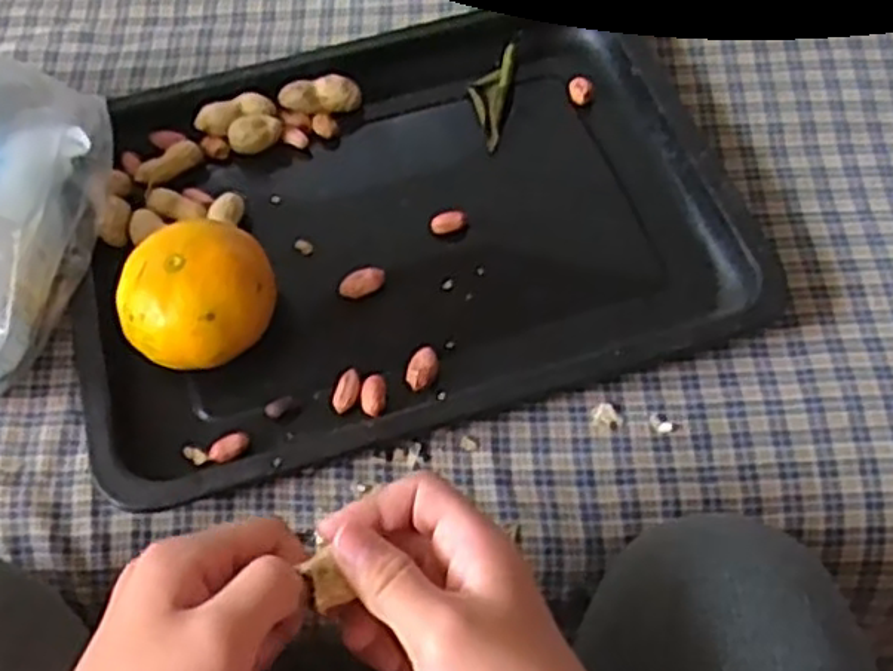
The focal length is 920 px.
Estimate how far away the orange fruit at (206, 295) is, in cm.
39.9
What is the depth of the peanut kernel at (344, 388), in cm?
39.6
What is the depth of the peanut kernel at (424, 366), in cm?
40.2
